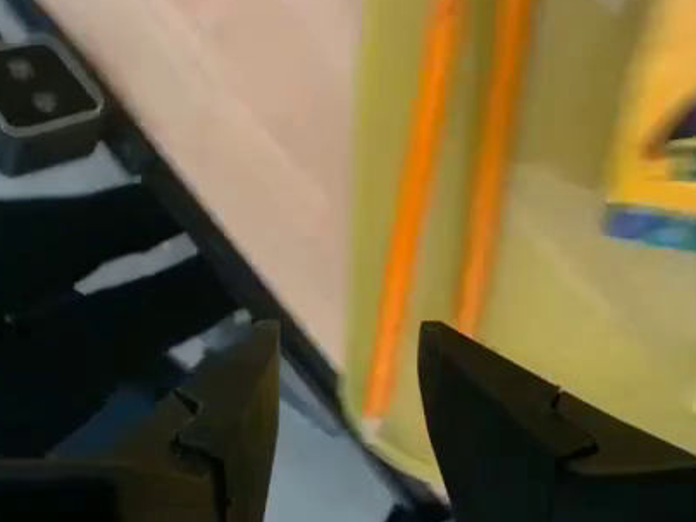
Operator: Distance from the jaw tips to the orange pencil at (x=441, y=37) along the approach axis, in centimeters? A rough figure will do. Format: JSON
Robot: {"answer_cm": 6}
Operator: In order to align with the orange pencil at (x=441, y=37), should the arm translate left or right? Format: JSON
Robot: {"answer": "right"}
